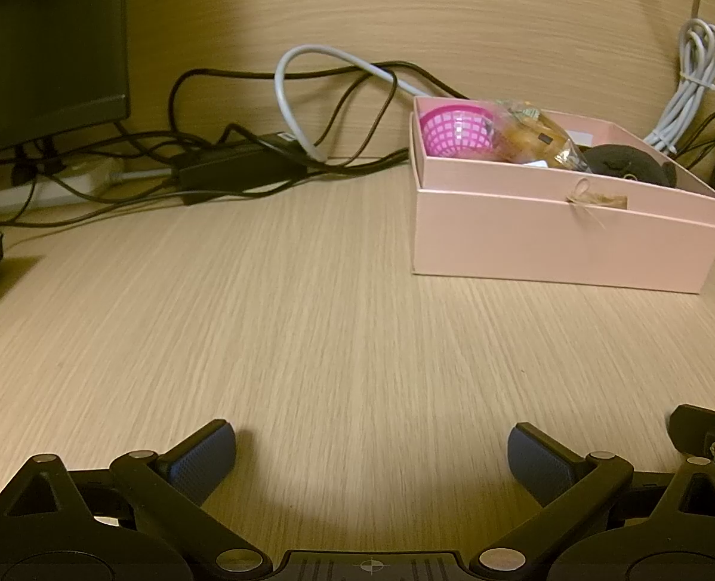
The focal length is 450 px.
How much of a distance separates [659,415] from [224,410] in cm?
18.9

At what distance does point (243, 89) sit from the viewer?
0.387m

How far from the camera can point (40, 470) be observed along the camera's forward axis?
0.075 metres

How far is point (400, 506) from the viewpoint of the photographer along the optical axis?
5.41 inches

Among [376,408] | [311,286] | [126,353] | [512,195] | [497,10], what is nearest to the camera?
[376,408]

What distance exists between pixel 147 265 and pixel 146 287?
28 mm

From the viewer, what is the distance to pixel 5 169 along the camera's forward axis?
38.0cm

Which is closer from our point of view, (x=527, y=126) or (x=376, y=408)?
(x=376, y=408)

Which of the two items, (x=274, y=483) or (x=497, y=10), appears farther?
(x=497, y=10)

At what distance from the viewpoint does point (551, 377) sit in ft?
0.613

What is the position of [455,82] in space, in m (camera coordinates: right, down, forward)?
(0.088, -0.194, 0.381)

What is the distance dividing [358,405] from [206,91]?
349 mm

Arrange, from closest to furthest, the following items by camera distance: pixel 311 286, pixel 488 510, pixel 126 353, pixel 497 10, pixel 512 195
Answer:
pixel 488 510 → pixel 126 353 → pixel 512 195 → pixel 311 286 → pixel 497 10

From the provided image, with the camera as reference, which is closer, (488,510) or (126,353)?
(488,510)

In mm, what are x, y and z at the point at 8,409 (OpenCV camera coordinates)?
(-169, 53, 164)

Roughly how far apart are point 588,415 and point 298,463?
0.120 m

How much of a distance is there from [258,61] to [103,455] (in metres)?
0.354

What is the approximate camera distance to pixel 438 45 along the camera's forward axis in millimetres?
363

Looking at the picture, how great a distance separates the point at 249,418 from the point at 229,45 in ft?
1.138

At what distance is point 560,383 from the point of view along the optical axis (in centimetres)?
18.3

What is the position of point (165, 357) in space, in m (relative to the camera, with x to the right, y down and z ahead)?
(-0.091, 0.030, 0.198)

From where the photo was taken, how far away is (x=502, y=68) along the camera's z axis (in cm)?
37.1

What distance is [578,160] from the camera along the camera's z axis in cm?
25.0
